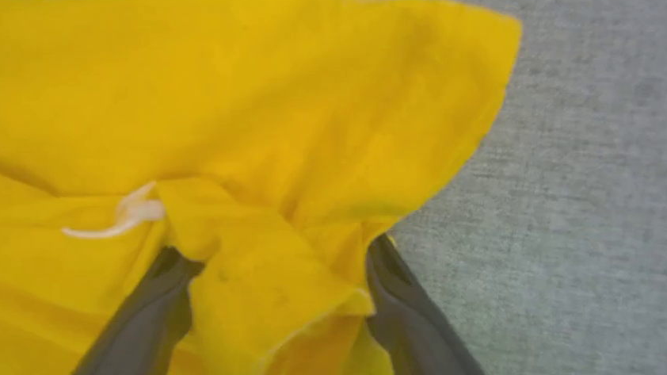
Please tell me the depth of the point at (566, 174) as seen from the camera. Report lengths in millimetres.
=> 98
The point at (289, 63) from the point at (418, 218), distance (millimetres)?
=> 48
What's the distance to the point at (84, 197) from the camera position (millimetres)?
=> 90
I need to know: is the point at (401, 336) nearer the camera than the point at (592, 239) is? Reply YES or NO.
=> YES.
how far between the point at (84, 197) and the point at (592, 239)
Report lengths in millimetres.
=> 123
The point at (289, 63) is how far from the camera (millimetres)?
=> 87
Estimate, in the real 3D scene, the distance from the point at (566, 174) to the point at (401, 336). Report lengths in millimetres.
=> 55
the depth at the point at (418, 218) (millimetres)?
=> 99
